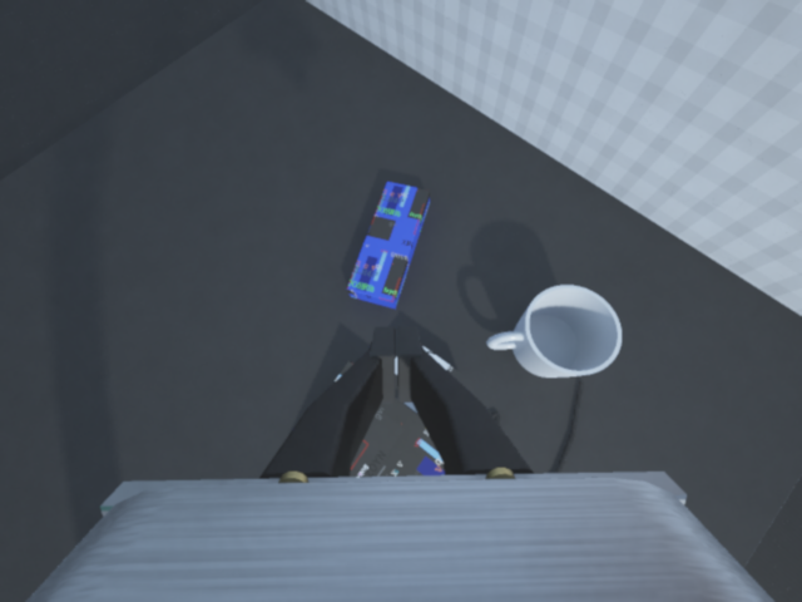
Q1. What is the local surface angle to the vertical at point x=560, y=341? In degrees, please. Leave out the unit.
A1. 90

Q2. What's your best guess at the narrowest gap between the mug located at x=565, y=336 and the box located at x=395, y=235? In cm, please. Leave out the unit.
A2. 12.7

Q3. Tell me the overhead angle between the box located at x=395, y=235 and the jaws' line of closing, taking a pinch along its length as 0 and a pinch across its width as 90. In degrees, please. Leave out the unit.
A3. 72

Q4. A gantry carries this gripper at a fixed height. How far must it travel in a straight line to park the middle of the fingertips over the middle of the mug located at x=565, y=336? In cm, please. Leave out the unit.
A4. 17.5

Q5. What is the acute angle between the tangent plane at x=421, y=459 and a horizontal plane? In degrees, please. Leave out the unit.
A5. 13

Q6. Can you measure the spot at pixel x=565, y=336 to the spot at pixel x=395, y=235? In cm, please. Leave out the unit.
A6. 25.9

